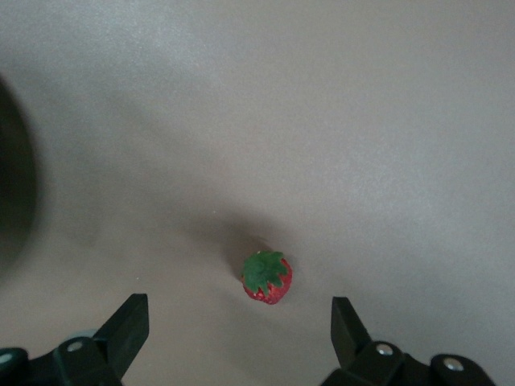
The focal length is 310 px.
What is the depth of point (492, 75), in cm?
18.8
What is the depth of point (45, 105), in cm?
18.5
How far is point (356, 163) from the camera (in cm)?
19.6
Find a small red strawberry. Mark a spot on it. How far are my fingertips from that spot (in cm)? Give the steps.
Where the fingertips would meet: pixel (240, 314), depth ≈ 16.4 cm
Small red strawberry: pixel (267, 273), depth ≈ 17.9 cm
Forward = object depth − fingertip depth = 17.9 − 16.4 = 1.5 cm
Right of the fingertips ≈ 1.5 cm
Down from the fingertips ≈ -1.8 cm
Distance = √(forward² + right² + down²) = √(1.5² + 1.5² + (-1.8)²) = 2.8 cm
